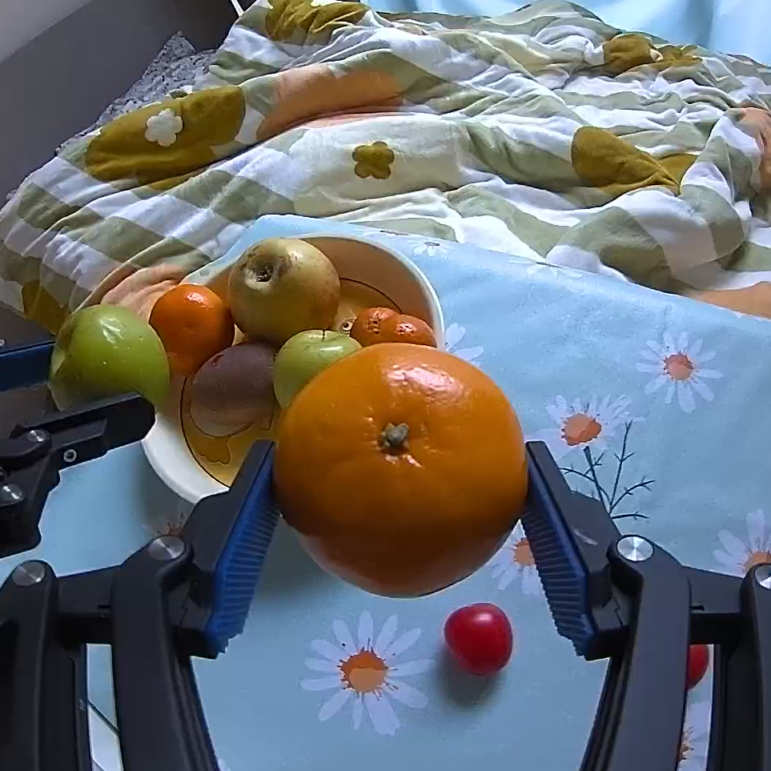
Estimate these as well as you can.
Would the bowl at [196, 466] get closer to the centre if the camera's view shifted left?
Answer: yes
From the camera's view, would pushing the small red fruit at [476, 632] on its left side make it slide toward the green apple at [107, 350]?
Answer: no
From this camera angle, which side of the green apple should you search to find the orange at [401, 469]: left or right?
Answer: right
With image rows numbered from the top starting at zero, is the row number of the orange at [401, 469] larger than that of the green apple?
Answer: yes
